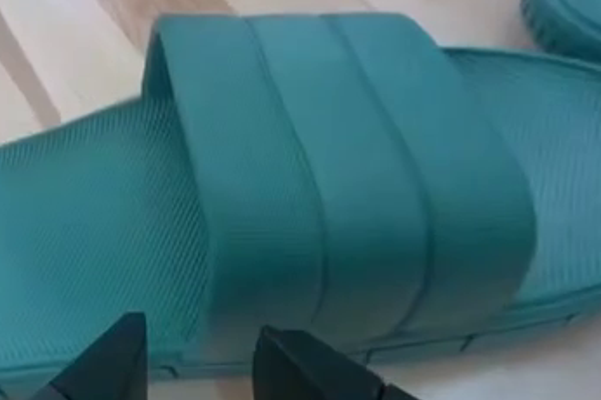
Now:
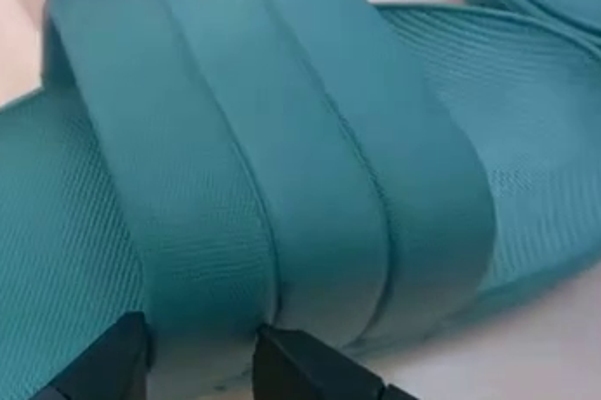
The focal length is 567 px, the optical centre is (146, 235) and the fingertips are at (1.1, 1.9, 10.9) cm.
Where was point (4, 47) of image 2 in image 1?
[104, 60]
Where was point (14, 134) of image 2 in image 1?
[113, 132]
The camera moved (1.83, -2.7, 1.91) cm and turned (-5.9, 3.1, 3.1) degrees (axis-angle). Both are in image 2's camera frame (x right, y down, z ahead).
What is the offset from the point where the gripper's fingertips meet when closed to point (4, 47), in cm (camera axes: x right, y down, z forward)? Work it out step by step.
Same point in image 1: (104, 60)
Lens distortion: small
With the camera's turn undone = (104, 60) rotated by (5.9, -3.1, -3.1) degrees = (59, -4)
Disparity in x = 59 − 4 = 55 px
Pixels from centre = 59 − 146 = -87 px
Depth = (focal length × move right − pixels from centre × move ahead) / disparity = (567 × 1.83 − (-87) × 1.91) / 55 = (1037.61 − (-166.17)) / 55 = 1203.78 / 55 = 21.9 cm
Right of the camera = (x − centre x) × depth / focal length = (4 − 146) × 21.9 / 567 = -5.5 cm
Down from the camera = (y − centre y) × depth / focal length = (47 − 235) × 21.9 / 567 = -7.3 cm
Offset = (right, down, depth) − fingertips = (-5.5, -7.3, 21.9) − (1.1, 1.9, 10.9) = (-6.6, -9.2, 11.0) cm
Would closing now pinch that exact spot? no
